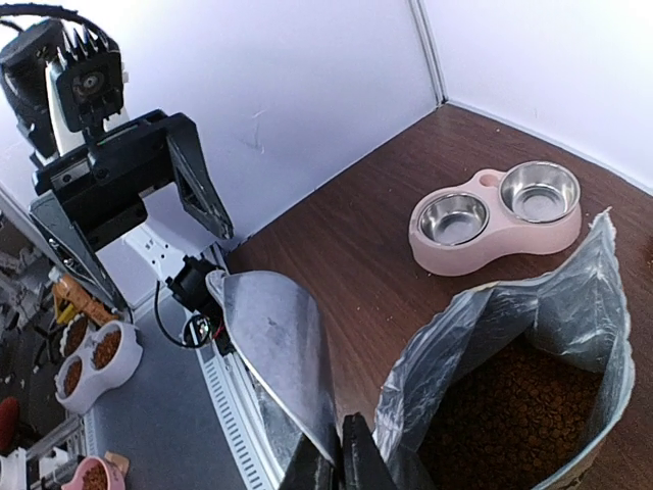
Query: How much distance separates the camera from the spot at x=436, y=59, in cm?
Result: 80.7 centimeters
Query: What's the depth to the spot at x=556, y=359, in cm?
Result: 26.1 centimeters
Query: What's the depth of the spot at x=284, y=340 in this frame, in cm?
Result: 10.2 centimeters
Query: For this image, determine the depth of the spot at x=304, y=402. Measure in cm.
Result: 8.0 centimeters
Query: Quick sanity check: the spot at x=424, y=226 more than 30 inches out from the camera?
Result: no
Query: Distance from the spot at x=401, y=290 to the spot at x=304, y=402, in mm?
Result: 479 millimeters
